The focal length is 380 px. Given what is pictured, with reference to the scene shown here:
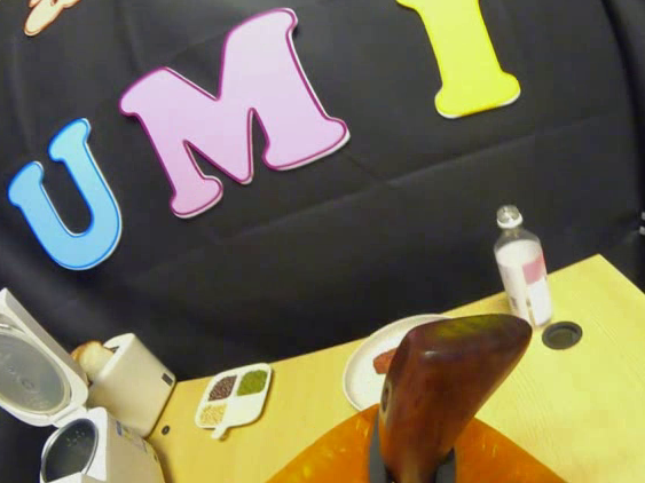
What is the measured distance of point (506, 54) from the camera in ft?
1.640

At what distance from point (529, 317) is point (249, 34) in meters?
0.666

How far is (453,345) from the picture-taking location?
72mm

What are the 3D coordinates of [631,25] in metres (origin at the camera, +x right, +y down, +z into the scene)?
(0.528, -0.472, 0.377)

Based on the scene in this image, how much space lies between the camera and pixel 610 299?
38.9cm

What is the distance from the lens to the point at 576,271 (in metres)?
0.479

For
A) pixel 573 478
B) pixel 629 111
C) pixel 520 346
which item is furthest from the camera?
pixel 629 111

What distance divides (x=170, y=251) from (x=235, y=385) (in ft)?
1.025

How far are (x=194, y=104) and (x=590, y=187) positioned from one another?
0.773 metres

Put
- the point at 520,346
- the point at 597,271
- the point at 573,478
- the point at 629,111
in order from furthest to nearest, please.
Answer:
the point at 629,111 > the point at 597,271 > the point at 573,478 > the point at 520,346

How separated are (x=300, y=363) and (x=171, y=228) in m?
0.373

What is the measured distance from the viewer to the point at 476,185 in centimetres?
60.3

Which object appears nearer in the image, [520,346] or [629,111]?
[520,346]

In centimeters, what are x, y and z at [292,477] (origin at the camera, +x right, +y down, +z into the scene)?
(-1.3, 7.4, 8.3)

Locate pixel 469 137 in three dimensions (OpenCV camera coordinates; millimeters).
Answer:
(244, -205, 570)

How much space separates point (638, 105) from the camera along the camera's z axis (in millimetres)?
470

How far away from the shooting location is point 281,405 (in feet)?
1.738

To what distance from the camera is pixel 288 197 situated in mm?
637

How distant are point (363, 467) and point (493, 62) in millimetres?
658

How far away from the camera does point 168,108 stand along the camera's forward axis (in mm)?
584

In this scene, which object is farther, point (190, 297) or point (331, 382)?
point (190, 297)

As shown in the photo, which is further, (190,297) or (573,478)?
(190,297)

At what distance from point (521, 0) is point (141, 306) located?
3.363 feet
